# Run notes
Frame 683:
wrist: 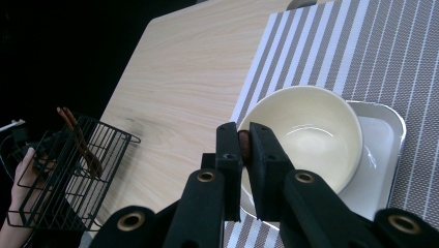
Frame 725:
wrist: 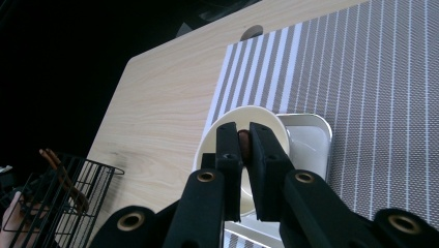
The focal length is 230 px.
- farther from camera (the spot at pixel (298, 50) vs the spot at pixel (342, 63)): the spot at pixel (298, 50)
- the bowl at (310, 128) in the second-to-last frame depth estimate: 25.3 centimetres
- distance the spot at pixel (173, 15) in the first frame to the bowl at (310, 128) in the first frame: 55.8 centimetres
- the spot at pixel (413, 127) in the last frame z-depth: 20.8 centimetres
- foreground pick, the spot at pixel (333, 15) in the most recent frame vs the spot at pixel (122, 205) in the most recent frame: the spot at pixel (333, 15) in the most recent frame
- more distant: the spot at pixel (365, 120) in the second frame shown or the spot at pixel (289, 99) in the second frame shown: the spot at pixel (289, 99) in the second frame shown
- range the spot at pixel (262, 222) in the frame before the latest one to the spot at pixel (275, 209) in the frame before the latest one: 20.6 centimetres
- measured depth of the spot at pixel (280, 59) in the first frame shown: 34.1 centimetres
